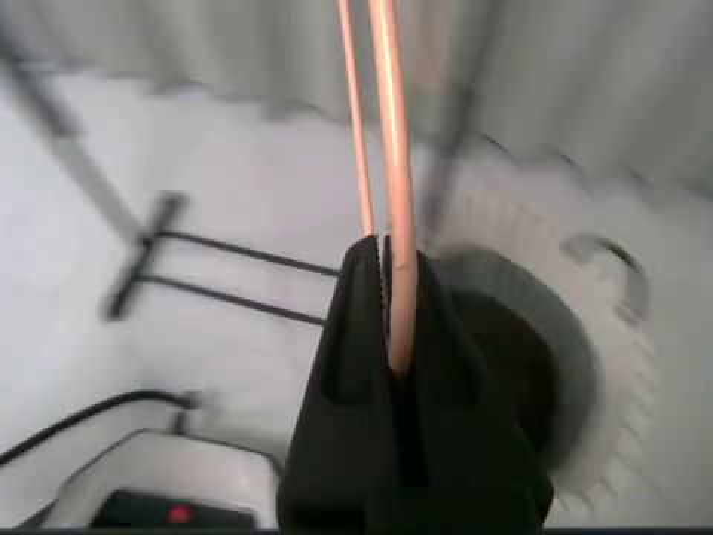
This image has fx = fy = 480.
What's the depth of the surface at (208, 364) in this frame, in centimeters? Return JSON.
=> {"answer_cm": 116.6}
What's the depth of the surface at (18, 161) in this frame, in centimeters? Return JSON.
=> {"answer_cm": 142.4}
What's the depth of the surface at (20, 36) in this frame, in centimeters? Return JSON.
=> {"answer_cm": 152.1}
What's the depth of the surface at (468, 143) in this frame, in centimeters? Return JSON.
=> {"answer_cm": 149.0}
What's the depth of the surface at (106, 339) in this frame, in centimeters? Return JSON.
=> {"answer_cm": 117.9}
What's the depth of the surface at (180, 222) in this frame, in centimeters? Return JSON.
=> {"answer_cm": 135.0}
